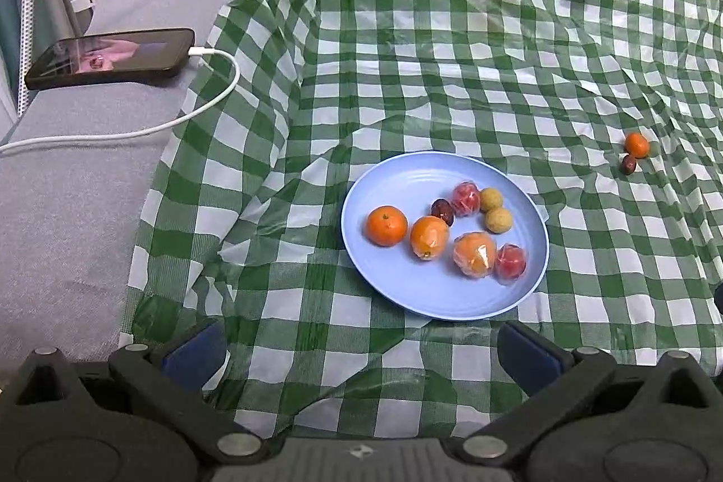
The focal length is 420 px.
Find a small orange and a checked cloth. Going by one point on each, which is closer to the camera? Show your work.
Small orange: at (387, 225), depth ~ 37.4 cm
Checked cloth: at (512, 7), depth ~ 59.4 cm
Compare the depths: 37.4 < 59.4
Answer: small orange
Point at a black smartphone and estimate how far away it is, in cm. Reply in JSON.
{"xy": [147, 55], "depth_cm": 30.4}
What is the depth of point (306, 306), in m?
0.344
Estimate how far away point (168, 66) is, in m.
0.297
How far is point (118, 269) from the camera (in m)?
0.212
